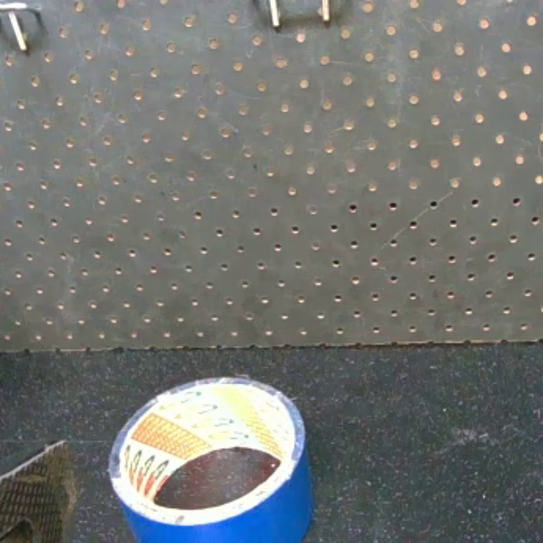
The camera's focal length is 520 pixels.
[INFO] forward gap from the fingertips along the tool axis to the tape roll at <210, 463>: 5 inches
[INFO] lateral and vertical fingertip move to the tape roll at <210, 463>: left: 3 inches; down: 6 inches
